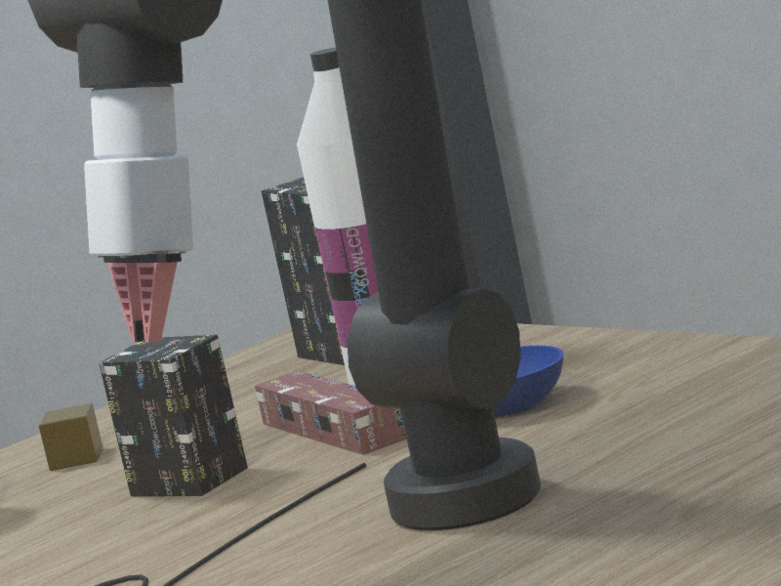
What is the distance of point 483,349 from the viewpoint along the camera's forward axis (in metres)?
1.940

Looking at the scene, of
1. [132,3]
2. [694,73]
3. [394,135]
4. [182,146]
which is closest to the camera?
[132,3]

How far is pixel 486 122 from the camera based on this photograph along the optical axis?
16.974 ft

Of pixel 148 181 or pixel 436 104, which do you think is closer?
pixel 148 181

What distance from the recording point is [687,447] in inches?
79.68

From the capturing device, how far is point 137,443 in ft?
7.185

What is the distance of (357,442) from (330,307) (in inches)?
12.66

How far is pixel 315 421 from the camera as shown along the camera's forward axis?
2252 millimetres

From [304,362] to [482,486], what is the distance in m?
0.633

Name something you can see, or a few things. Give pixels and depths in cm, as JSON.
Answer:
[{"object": "block", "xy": [70, 437], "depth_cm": 234.0}]

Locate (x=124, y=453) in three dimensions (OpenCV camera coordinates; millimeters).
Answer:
(-226, 136, 2201)

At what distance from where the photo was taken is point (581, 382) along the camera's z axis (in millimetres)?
2271

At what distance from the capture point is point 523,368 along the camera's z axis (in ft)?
7.460

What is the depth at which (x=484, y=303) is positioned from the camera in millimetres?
1942

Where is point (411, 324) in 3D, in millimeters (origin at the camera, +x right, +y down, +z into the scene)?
(16, 24, 1935)

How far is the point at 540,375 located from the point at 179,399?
0.305m

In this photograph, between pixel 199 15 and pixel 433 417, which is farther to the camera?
pixel 433 417

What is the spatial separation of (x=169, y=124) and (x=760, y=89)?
11.338 feet
